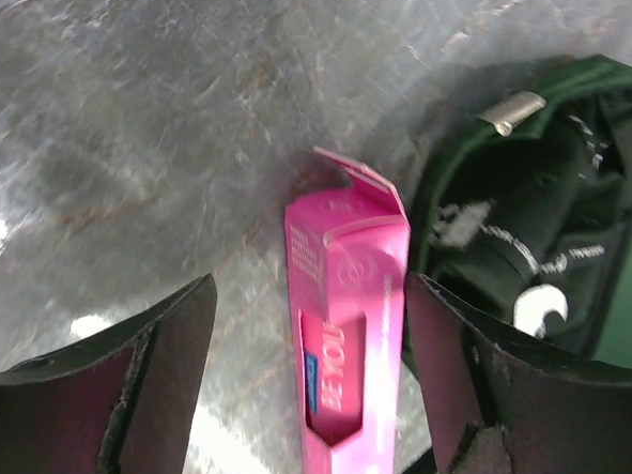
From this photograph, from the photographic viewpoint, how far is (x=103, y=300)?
144 millimetres

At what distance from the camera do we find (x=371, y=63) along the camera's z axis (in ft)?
0.52

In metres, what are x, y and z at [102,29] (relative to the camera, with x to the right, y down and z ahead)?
(-0.061, -0.059, 0.117)

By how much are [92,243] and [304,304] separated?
79 millimetres

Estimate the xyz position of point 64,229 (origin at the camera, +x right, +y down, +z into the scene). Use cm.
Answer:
(-7.9, -0.2, 13.0)

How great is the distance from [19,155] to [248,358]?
11.3cm

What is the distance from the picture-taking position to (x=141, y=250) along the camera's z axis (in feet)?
0.47

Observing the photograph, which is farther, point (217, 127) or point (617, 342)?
point (617, 342)

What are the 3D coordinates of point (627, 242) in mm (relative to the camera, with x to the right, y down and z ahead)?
(194, 3, 258)

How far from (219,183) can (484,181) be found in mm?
107

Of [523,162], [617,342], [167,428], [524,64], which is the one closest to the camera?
[167,428]

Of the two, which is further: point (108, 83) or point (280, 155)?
point (280, 155)

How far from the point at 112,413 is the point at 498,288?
13.7 centimetres

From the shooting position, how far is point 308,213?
5.93 inches

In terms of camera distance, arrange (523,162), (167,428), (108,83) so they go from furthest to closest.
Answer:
(523,162), (108,83), (167,428)

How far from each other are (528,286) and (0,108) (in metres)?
0.19

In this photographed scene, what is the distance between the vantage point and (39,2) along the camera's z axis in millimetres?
109

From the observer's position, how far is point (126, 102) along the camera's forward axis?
0.13m

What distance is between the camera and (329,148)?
164 mm

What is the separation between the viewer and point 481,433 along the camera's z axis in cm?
8.3

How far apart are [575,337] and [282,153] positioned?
20.6 cm

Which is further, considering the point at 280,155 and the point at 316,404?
the point at 316,404

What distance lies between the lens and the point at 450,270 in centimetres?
15.9
